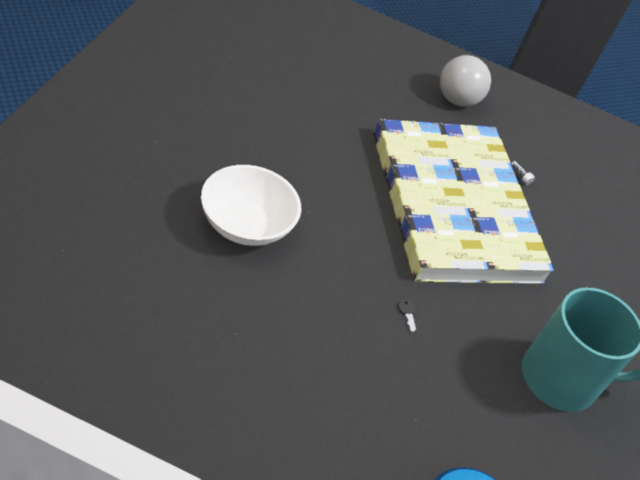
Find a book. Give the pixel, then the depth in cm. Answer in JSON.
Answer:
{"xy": [459, 204], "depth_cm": 104.3}

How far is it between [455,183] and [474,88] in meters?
0.17

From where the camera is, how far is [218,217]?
0.97 metres

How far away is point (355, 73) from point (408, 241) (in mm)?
305

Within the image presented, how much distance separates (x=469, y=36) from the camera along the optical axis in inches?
103.69

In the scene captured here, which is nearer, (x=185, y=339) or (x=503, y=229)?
(x=185, y=339)

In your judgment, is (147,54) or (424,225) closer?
(424,225)

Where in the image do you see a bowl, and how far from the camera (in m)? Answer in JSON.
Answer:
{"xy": [250, 204], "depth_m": 0.995}

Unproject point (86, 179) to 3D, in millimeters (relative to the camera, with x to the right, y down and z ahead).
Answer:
(-252, -65, 969)

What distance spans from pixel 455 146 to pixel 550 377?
339mm

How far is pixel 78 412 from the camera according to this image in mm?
790

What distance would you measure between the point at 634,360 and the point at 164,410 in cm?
51.4

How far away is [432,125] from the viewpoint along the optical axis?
3.698 ft

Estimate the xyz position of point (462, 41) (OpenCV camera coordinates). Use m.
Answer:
(0.414, -0.577, 2.608)

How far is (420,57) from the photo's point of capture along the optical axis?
1260 mm

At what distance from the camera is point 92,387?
2.653 feet

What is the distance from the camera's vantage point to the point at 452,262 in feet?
3.21

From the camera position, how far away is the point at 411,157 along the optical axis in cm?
107.8

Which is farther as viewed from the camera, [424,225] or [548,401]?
[424,225]
